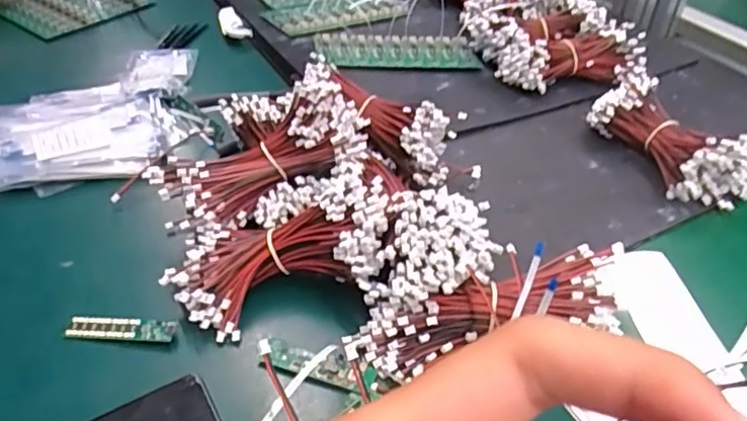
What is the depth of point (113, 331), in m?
0.429
